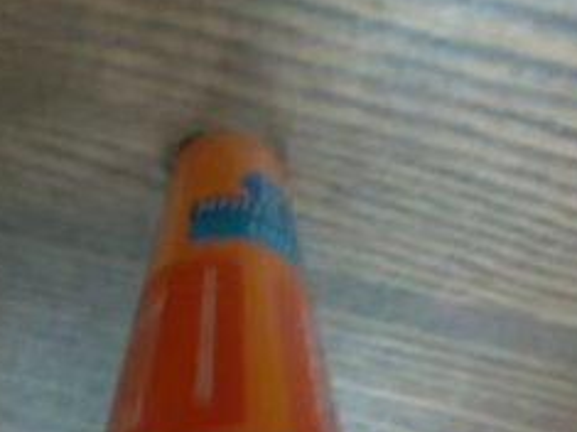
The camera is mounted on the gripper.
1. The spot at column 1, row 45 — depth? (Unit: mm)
I'd say 172 mm.
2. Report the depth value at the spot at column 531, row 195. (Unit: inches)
Approximately 7.6 in.
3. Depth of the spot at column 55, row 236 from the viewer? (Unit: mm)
It's 188 mm away.
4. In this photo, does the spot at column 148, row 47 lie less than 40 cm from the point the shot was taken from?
yes
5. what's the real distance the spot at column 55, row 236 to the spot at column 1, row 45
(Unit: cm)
Just about 4.7 cm.
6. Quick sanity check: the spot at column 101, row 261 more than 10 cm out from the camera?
yes
